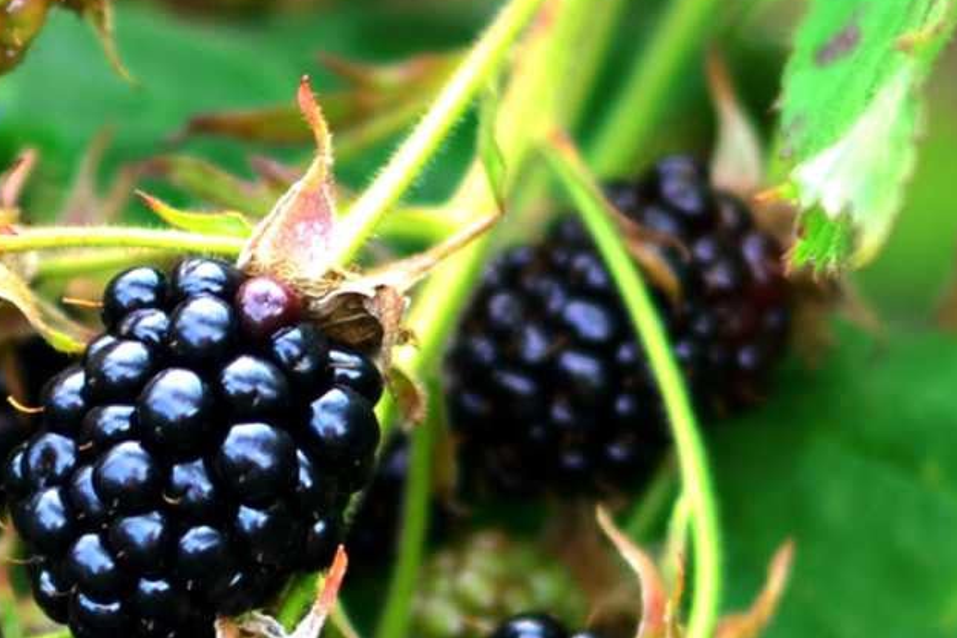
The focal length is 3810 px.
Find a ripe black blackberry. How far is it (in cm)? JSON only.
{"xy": [190, 459], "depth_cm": 19.5}
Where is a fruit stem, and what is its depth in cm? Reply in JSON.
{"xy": [664, 388], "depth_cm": 22.7}
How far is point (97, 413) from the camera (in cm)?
19.8
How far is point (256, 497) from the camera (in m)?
0.195
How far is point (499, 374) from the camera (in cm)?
23.1
